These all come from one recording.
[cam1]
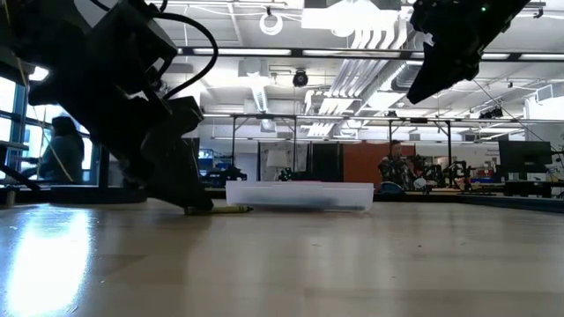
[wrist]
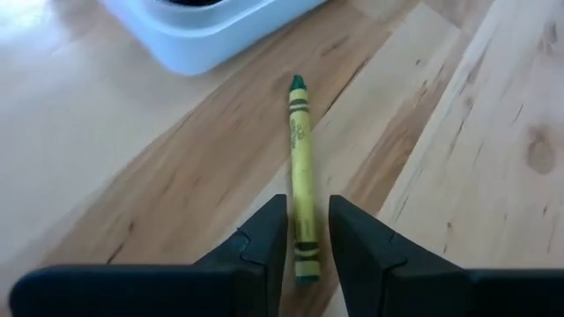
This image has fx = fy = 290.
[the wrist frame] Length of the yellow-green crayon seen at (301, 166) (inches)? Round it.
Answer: 3 in.
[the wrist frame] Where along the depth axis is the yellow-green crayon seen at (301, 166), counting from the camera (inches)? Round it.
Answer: 4 in.
